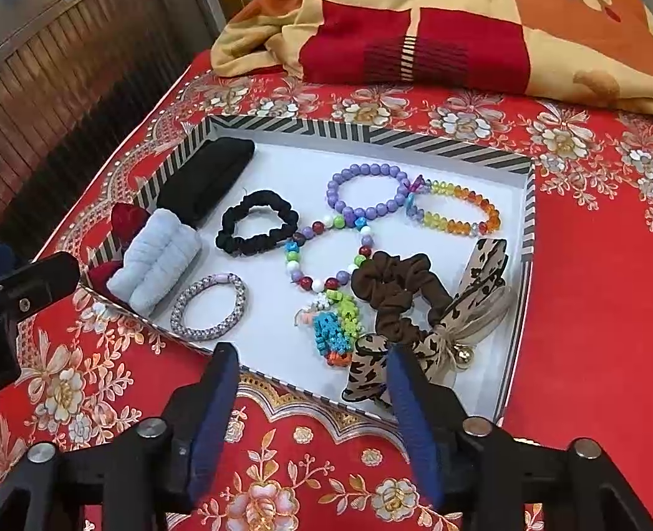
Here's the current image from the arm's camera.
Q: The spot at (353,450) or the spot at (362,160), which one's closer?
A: spot at (353,450)
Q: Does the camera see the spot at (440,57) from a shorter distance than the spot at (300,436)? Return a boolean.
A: False
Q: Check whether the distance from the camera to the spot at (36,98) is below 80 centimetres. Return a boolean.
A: True
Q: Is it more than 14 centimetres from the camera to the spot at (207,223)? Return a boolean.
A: True
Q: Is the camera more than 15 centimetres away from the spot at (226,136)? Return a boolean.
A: True
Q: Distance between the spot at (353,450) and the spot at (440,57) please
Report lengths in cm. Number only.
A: 38.8
